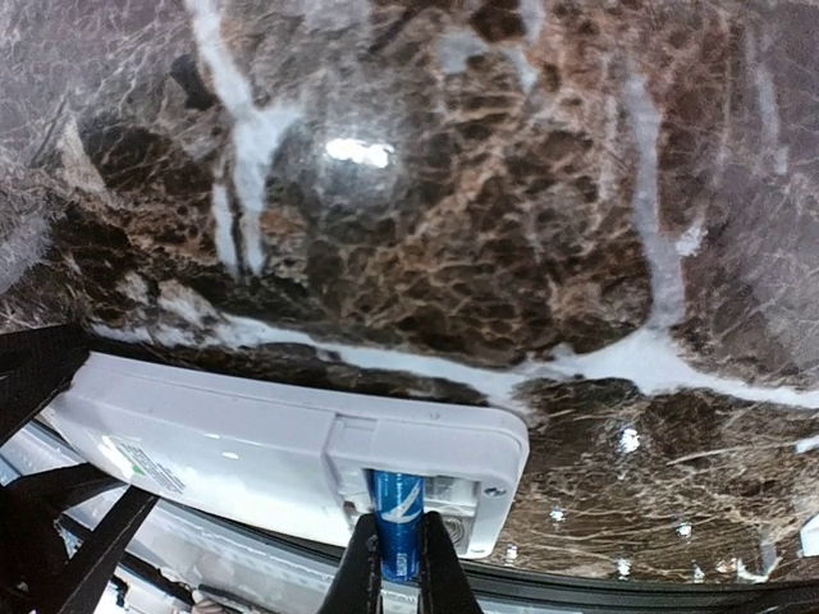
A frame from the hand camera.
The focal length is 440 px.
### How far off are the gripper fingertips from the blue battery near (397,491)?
The fingertips are 2.4 centimeters from the blue battery near (397,491).

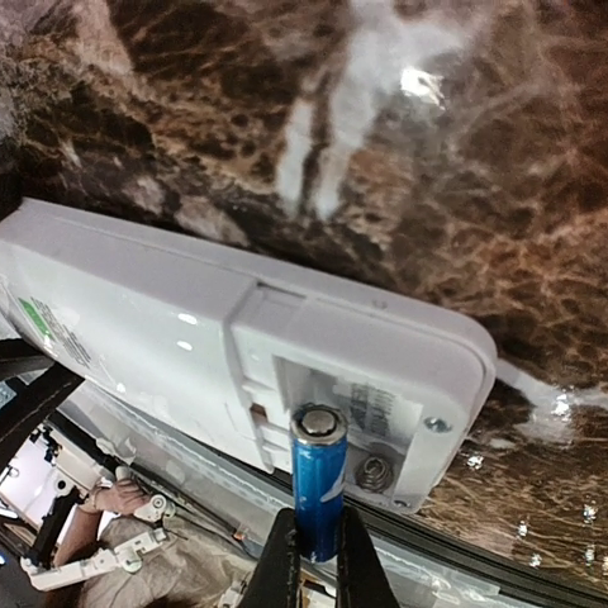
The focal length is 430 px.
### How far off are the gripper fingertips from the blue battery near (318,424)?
The fingertips are 4.1 centimeters from the blue battery near (318,424).

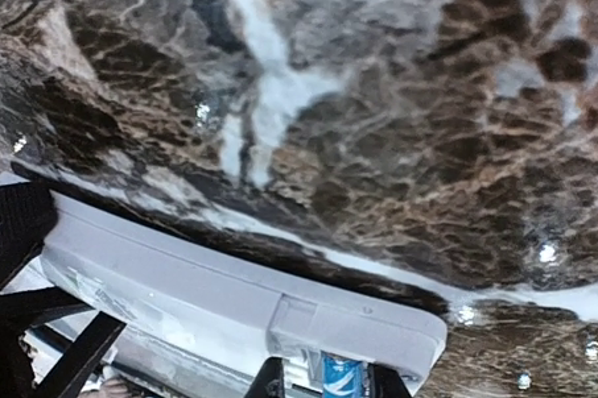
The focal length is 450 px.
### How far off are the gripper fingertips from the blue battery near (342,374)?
The fingertips are 0.5 centimeters from the blue battery near (342,374).

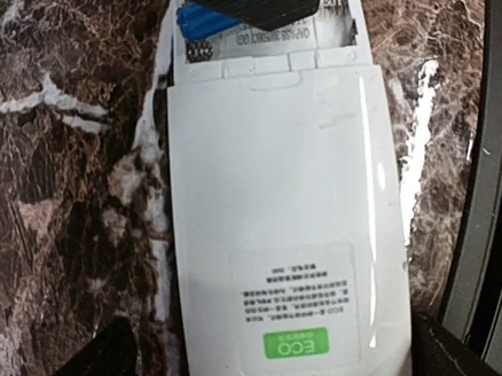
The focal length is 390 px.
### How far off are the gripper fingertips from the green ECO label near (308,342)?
The fingertips are 1.5 centimeters from the green ECO label near (308,342).

